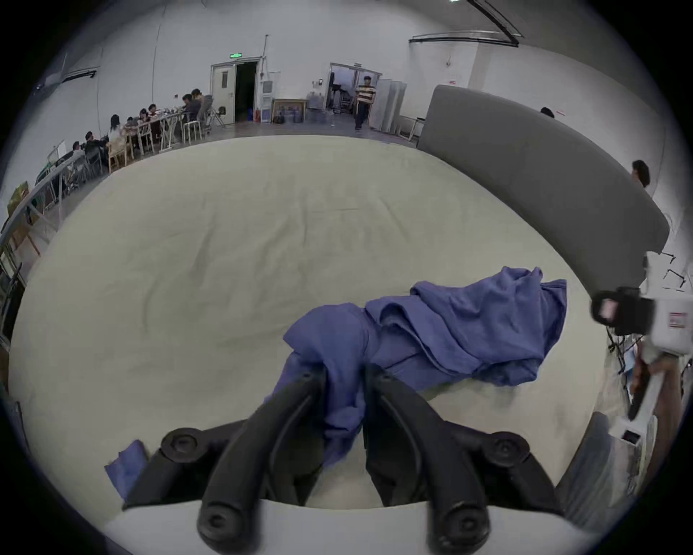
- Check whether the distance from the camera to the spot at pixel 230,265 exceeds 18 cm.
- Yes
- Depth of the spot at pixel 499,159 from the viewer, in cm? Reply in plain English.
- The depth is 68.8 cm.
- distance from camera to the spot at pixel 313,108, in cm? Reply in plain English.
- It's about 451.8 cm away.
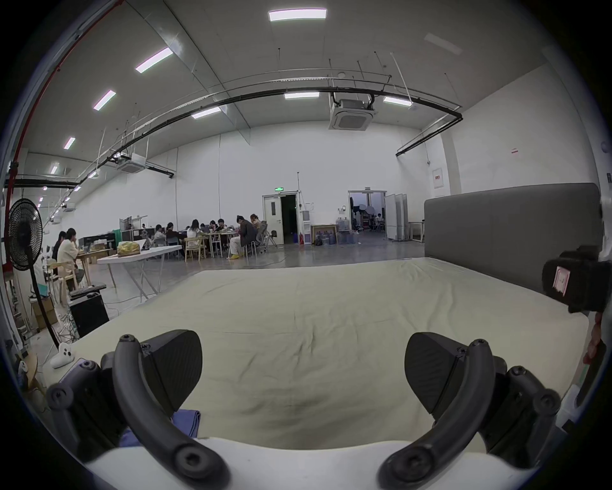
- Check whether the distance from the camera to the spot at pixel 447,237 exceeds 50 cm.
- Yes
- Depth of the spot at pixel 311,228 from the viewer, in cm? Reply in plain English.
- The depth is 703.7 cm.
- distance from camera to the spot at pixel 313,176, in cm? Reply in plain English.
- It's about 709.1 cm away.
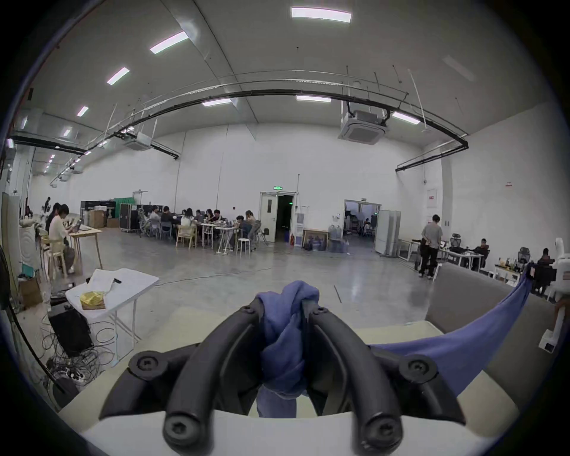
- Check whether the distance from the camera to the spot at pixel 175,126 exceeds 1000 cm.
- No
- Depth of the spot at pixel 155,274 from the viewer, in cm? Reply in plain English.
- The depth is 245.5 cm.
- distance from camera to the spot at pixel 248,239, in cm? Reply in plain English.
- It's about 473.2 cm away.
